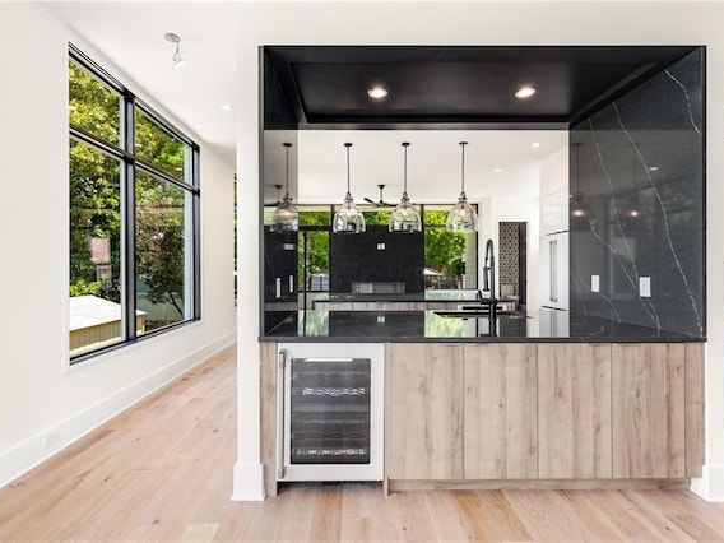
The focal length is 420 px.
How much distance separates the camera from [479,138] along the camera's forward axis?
4649mm

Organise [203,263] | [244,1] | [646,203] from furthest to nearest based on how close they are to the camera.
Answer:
[203,263]
[646,203]
[244,1]

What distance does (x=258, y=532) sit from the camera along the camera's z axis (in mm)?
1955

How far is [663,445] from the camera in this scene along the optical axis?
2258mm

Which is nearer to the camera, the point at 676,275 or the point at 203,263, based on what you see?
the point at 676,275

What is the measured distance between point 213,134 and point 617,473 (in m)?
5.05

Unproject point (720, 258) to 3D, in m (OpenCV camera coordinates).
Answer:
(1.88, -0.07, 2.25)

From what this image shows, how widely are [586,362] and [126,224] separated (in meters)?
3.88

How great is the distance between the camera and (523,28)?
2254mm

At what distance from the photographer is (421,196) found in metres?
8.19

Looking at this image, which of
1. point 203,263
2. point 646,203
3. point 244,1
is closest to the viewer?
point 244,1

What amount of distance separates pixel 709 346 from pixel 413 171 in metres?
4.43

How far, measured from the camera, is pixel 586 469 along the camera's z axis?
2247 mm

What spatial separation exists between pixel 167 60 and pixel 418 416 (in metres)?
3.22

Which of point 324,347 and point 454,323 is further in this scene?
point 454,323

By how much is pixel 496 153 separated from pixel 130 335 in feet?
14.9

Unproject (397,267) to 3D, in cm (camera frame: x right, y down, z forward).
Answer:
(71, -9, 866)

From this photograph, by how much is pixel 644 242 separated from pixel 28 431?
3935 mm

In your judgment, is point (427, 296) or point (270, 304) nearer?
point (270, 304)

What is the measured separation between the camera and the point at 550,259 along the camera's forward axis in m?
5.29

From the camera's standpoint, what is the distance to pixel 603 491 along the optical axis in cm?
231

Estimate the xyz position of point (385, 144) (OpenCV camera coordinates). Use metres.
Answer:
(0.27, -1.45, 4.85)

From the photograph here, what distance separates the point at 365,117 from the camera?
10.5 ft
